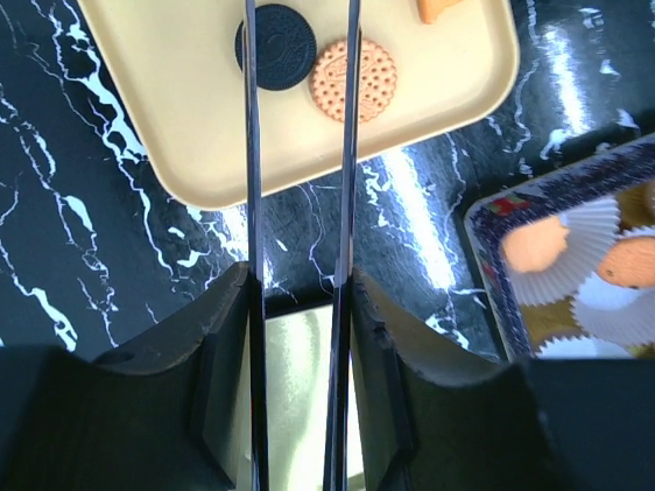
How wide is the black cookie at (284, 36) where the fingers would close on it? -> 3.2 centimeters
So how far away from us is the black cookie at (284, 36) in this picture? -> 25.0 centimeters
What's the distance to the speckled brown cookie at (641, 262) from the camera position? -> 27.4 centimeters
